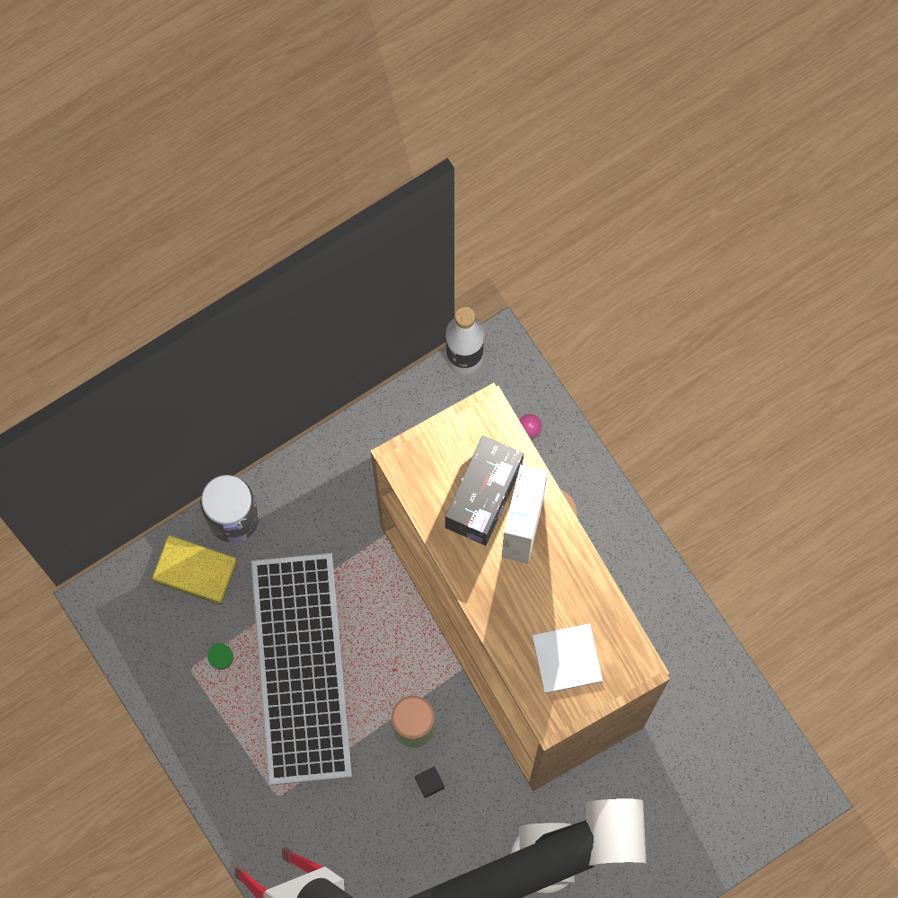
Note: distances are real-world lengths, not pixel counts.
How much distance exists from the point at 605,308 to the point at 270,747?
131.8cm

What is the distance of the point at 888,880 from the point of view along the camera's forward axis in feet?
15.40

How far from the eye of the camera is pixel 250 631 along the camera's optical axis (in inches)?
160.87

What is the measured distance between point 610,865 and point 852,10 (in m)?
2.17

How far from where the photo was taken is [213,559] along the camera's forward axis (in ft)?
13.39

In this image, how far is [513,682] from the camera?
139.63 inches

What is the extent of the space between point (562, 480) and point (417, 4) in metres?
1.36

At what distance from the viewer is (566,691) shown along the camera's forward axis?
3.54 metres

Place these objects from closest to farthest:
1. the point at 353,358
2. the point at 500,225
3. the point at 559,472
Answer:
1. the point at 559,472
2. the point at 353,358
3. the point at 500,225

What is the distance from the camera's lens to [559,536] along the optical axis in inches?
141.55

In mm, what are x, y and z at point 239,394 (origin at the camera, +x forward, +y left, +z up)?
(4423, 360, 93)

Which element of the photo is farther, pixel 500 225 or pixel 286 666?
pixel 500 225

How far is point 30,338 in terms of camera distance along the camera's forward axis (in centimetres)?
494.2

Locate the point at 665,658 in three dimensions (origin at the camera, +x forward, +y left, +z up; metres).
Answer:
(4.075, -0.343, -0.332)

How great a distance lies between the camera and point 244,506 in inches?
157.15

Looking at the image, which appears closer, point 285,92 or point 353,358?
point 353,358

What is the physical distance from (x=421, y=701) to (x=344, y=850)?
0.28 m
